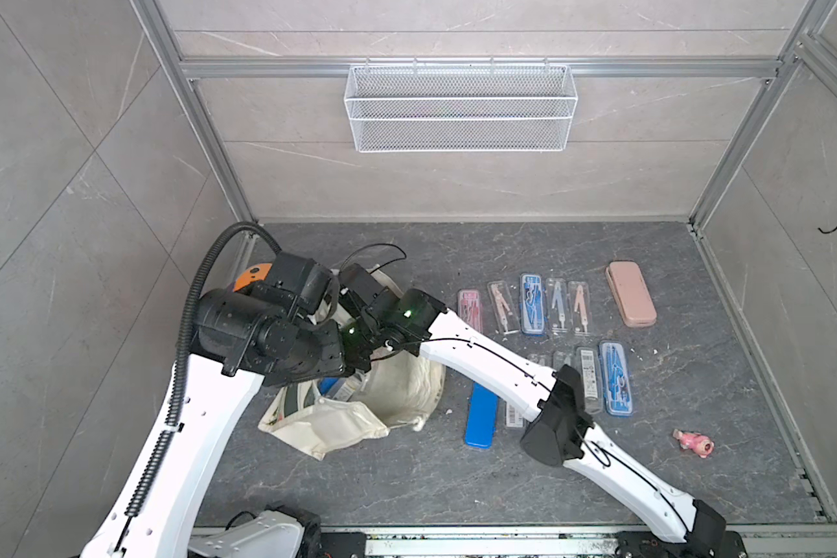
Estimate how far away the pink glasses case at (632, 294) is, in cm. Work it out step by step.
Physical size ≈ 16.4 cm
Edges: (621, 261), (643, 326)
Apparent size = √((643 − 621)² + (326 − 261)²) = 69 px
Focal length ≈ 470 px
Depth = focal length × physical size ÷ apparent size = 470 × 16.4 ÷ 69 = 111.7 cm
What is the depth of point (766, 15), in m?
0.88
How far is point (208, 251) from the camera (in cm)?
46.1
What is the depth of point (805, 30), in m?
0.87
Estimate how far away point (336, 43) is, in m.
0.91
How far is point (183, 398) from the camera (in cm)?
40.1
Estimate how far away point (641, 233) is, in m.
1.21
